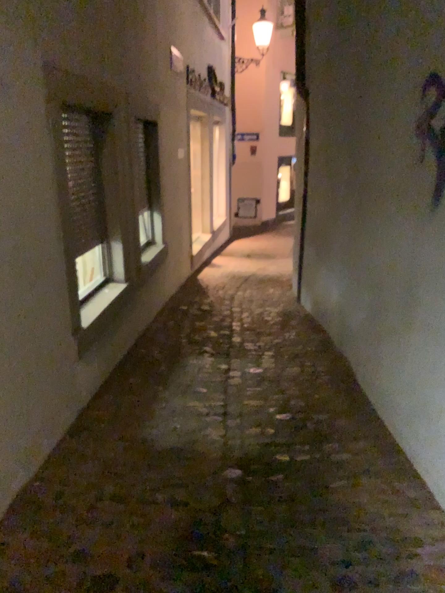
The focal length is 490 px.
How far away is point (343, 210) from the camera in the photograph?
367 centimetres

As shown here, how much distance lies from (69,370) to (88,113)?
1544 millimetres

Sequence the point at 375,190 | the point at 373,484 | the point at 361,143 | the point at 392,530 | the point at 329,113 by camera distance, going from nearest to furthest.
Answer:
the point at 392,530
the point at 373,484
the point at 375,190
the point at 361,143
the point at 329,113

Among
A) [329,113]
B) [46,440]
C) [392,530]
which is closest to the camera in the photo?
[392,530]

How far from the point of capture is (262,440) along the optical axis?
2.48 metres

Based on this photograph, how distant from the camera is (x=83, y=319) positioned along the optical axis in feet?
9.46

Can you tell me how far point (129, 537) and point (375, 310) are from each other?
1.84 m

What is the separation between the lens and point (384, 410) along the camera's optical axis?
8.63 feet

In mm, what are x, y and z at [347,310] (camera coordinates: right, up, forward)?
(898, -146, 3525)

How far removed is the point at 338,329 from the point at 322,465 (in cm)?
172

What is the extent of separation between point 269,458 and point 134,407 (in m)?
0.88

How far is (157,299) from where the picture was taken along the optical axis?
4750 mm

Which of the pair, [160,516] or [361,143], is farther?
[361,143]

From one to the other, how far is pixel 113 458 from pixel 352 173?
2380 millimetres

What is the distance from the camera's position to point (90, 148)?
3049 mm

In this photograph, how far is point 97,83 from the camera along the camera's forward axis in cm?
290

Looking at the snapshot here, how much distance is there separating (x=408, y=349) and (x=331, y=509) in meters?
0.87

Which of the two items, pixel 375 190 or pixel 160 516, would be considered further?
pixel 375 190

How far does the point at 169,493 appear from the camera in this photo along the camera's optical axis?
6.78 feet

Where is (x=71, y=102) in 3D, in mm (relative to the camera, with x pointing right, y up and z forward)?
(-775, 974, 2561)

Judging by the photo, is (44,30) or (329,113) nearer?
(44,30)

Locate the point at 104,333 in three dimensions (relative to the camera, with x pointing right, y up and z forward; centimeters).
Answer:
(-74, -27, 311)

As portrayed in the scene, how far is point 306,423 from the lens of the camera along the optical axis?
262cm
